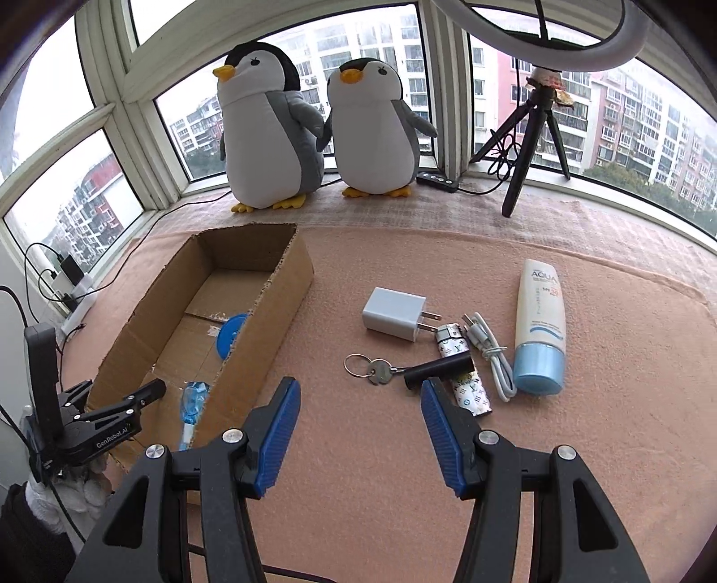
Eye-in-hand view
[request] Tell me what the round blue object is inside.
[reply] The cardboard box
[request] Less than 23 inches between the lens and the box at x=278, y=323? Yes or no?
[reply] Yes.
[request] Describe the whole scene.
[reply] A cloth-covered ledge by large windows holds an open cardboard box, a white charger, a coiled cable, keys and a tube with a blue cap. Two plush penguins and a ring light on a black tripod stand at the back, with apartment buildings outside. Black gripper jaws reach in from the bottom and left.
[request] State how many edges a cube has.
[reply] A cube has twelve edges.
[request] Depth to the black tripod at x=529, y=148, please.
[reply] 10.2 inches.
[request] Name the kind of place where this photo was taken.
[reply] A bay window ledge
